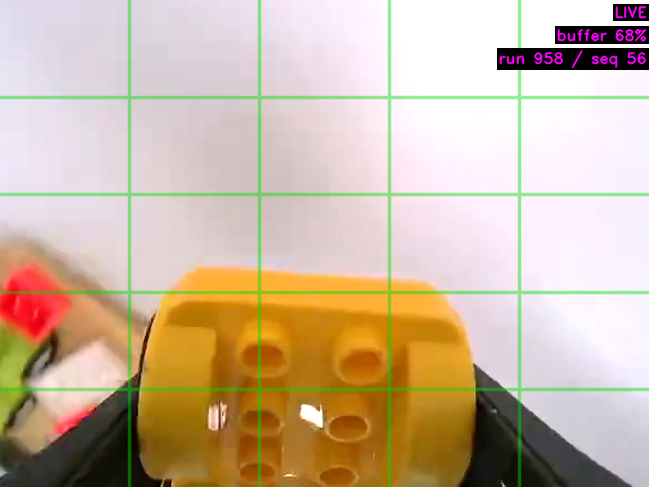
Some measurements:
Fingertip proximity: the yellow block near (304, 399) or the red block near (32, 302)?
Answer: The yellow block is closer.
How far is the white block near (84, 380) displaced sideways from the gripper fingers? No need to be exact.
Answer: For the white block near (84, 380): 0.14 m to the left.
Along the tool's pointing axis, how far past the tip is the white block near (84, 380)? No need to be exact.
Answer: Roughly 0.13 m.
